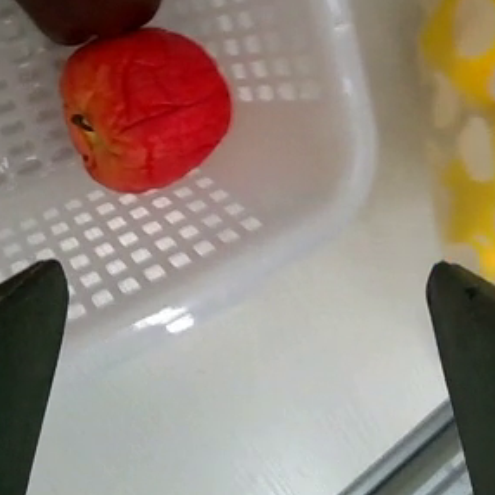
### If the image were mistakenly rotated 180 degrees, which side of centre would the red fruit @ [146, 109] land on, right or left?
right

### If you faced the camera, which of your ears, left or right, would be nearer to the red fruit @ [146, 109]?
right

